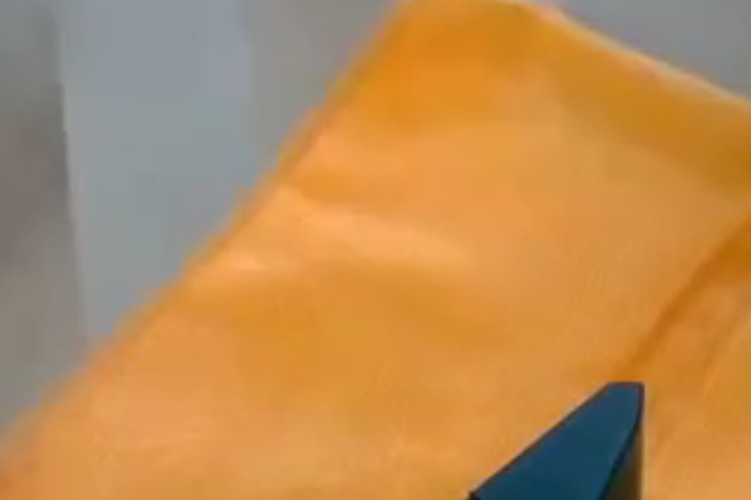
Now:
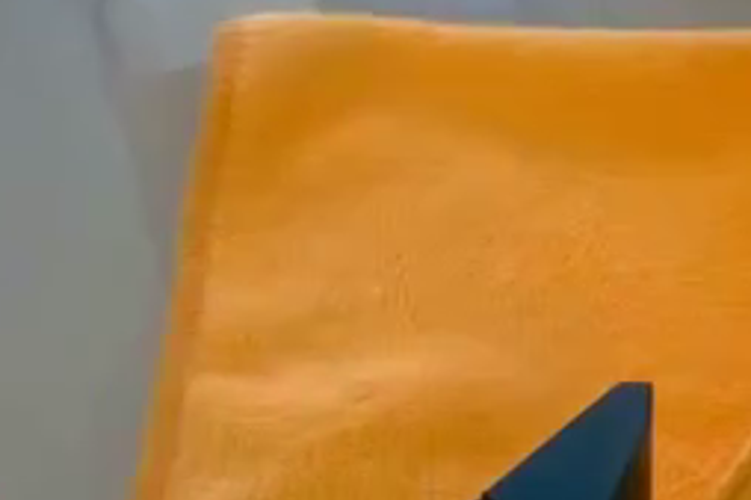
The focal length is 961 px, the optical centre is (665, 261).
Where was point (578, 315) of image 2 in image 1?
[546, 128]
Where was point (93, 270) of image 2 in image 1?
[204, 64]
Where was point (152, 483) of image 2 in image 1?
[237, 197]
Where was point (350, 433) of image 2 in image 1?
[375, 180]
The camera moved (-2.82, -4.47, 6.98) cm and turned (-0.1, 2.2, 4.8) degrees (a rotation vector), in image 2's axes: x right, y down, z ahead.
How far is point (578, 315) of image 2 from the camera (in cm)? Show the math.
Match in image 1: (546, 128)
Lens distortion: small
Without the rotation = (546, 128) rotated by (0.1, -2.2, -4.8) degrees = (497, 138)
Shift in y = 138 - 315 = -177 px
Pixels from centre = 138 - 261 = -123 px
Depth = (focal length × move down - pixels from centre × move ahead) / shift = (961 × (-4.47) - (-123) × 6.98) / (-177) = (-4295.67 - (-858.54)) / (-177) = -3437.13 / (-177) = 19.4 cm
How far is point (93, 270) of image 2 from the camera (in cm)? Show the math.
Match in image 1: (204, 64)
Lens distortion: small
Without the rotation = (204, 64) rotated by (0.1, -2.2, -4.8) degrees = (142, 100)
Shift in y = 100 - 270 = -170 px
Pixels from centre = 100 - 261 = -161 px
Depth = (focal length × move down - pixels from centre × move ahead) / shift = (961 × (-4.47) - (-161) × 6.98) / (-170) = (-4295.67 - (-1123.78)) / (-170) = -3171.89 / (-170) = 18.7 cm
